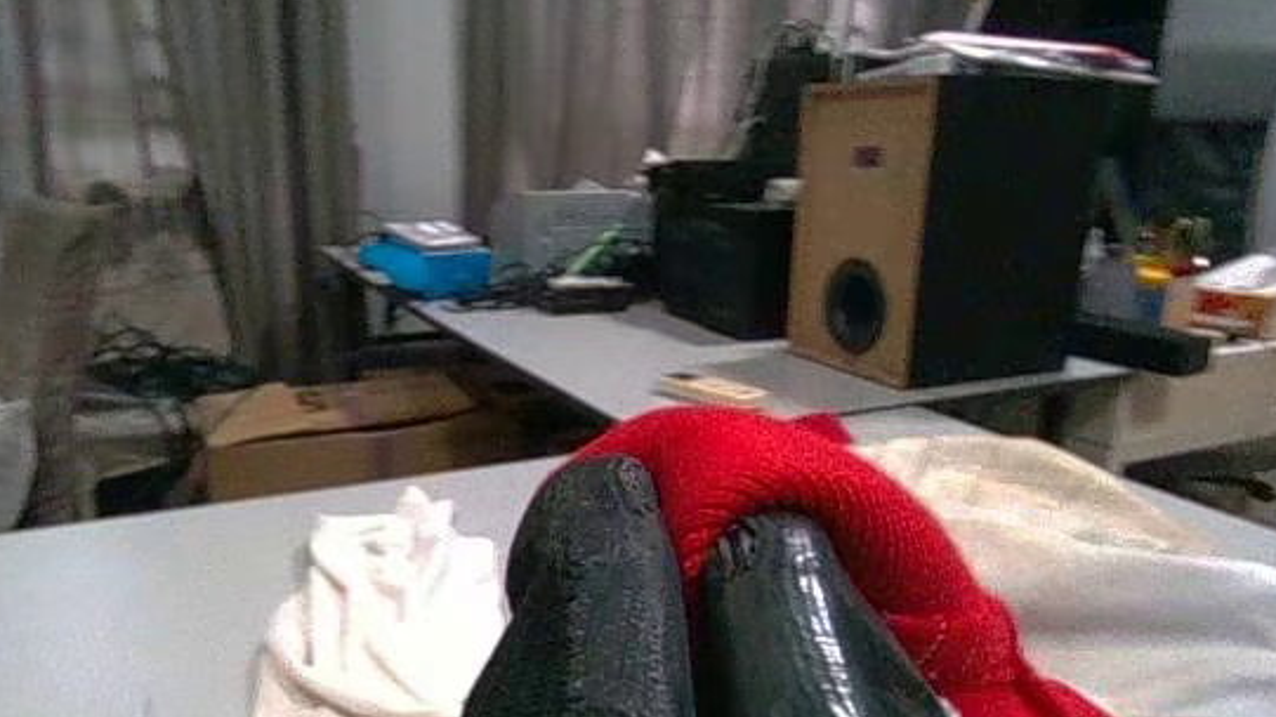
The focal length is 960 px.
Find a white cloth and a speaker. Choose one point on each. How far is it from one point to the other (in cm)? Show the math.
White cloth: pixel (378, 652), depth ≈ 47.7 cm
Speaker: pixel (949, 185), depth ≈ 95.5 cm
Difference in the image plane ≈ 58.3 cm
Depth difference = 95.5 - 47.7 = 47.8 cm
Total distance = √(difference in the image plane² + depth difference²) = √(58.3² + 47.8²) = 75.4 cm
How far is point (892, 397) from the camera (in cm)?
98.0
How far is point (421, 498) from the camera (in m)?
0.664
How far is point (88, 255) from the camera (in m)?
1.134
